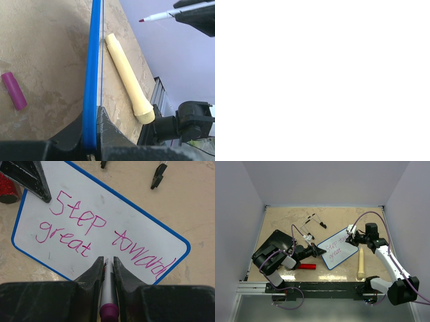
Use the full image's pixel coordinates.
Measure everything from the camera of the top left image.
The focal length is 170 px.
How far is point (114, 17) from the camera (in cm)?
51.6
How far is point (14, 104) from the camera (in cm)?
18.0
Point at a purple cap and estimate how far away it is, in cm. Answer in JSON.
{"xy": [14, 90], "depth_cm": 17.9}
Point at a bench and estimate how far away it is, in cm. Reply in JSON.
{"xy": [28, 30], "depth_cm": 23.0}
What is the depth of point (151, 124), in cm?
46.1
